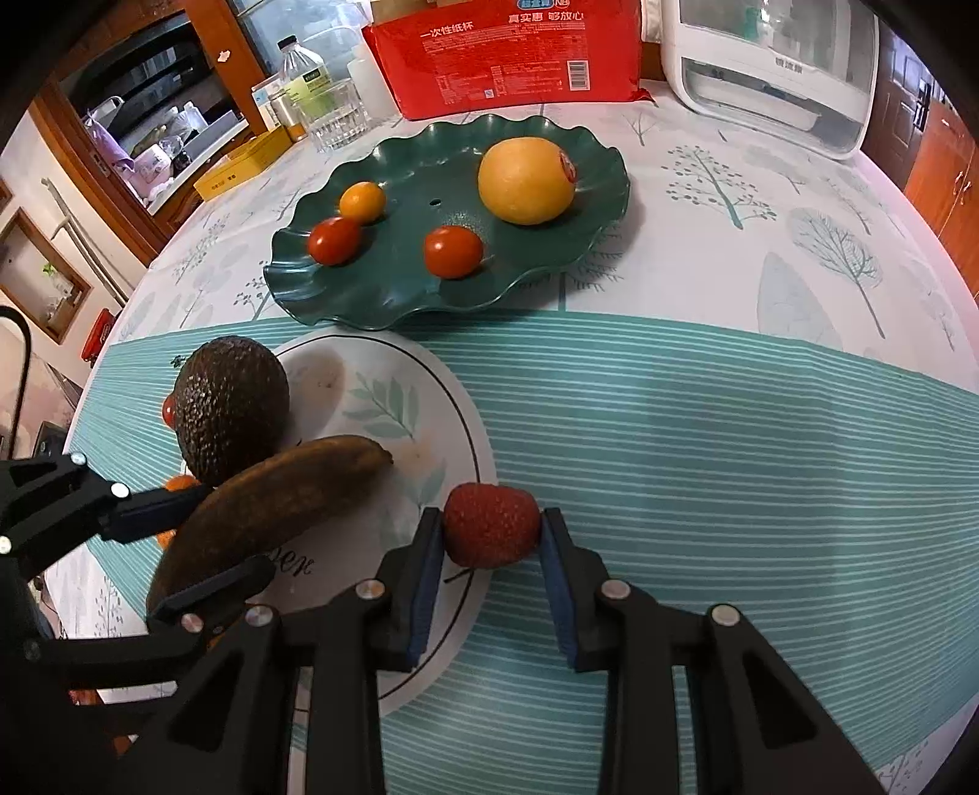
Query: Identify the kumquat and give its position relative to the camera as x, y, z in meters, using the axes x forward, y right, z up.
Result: (0.207, -0.086, 0.145)
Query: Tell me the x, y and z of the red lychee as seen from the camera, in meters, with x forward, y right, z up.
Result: (0.106, 0.000, -0.030)
